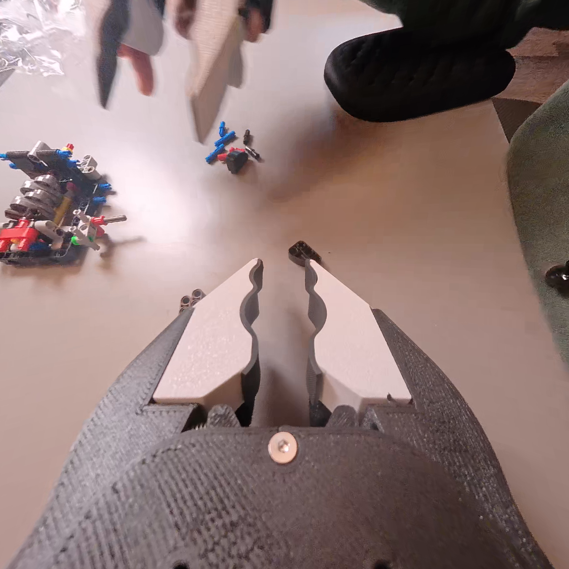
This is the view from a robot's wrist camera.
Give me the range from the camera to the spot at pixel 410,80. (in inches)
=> The spot at pixel 410,80 is at a depth of 9.1 in.
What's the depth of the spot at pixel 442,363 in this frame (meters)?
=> From the viewpoint of this photo, the spot at pixel 442,363 is 0.148 m away.
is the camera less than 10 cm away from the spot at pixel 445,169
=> Nope.
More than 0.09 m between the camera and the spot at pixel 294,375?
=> Yep.
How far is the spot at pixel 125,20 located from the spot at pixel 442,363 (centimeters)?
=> As the crow flies, the spot at pixel 125,20 to the spot at pixel 442,363 is 28.0 cm.
